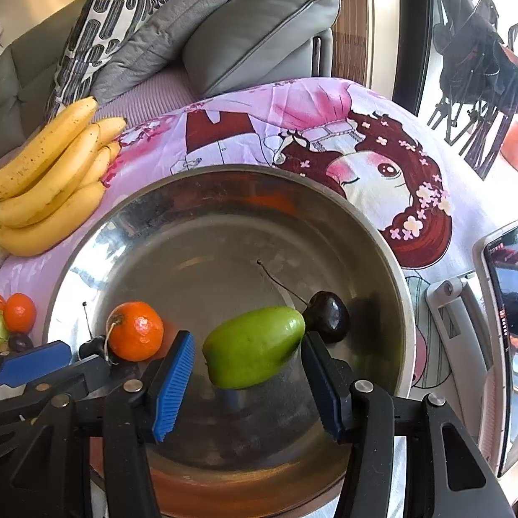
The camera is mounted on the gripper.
Query: To set a block down between the tangerine seen at column 134, row 327 and the green mango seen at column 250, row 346 in the image, which side of the green mango should it go on, right or left?
Result: left
Query: After a horizontal flip of the picture, which one should I tell a viewer is the leftmost, the green mango or the tangerine seen at column 134, row 327?
Result: the green mango
